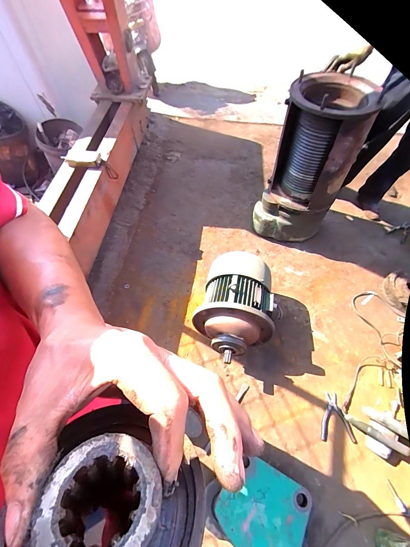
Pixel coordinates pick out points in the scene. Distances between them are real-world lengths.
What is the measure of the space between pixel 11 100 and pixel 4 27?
36.9 centimetres

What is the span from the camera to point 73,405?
0.463 feet

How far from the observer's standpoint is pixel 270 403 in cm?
117.6

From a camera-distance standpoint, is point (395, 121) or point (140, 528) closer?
point (140, 528)

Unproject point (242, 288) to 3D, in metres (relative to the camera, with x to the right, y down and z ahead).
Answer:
(0.167, 0.067, 1.138)

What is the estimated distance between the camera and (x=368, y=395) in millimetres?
1216

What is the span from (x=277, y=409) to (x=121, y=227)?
4.456 ft

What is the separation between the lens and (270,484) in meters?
0.96

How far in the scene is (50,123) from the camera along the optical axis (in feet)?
5.77

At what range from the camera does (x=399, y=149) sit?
4.757 feet

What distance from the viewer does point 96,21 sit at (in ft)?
4.93

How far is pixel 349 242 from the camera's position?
1568 millimetres

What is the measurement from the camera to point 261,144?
2.15 m

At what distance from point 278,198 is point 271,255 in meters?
0.35

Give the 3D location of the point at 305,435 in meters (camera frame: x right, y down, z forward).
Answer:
(0.433, 0.698, 1.111)

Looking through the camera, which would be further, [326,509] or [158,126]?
[158,126]

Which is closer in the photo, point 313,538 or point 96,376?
point 96,376

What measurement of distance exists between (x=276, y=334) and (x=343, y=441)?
51.6cm

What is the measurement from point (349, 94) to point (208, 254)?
106.4 cm

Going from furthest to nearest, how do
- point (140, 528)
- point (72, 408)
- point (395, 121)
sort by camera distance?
1. point (395, 121)
2. point (72, 408)
3. point (140, 528)

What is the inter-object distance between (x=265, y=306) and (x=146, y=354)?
3.480 ft

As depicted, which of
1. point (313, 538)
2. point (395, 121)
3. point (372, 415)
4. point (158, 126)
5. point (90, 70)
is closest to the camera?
point (313, 538)

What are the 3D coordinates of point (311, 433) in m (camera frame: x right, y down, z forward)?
(0.463, 0.692, 1.117)
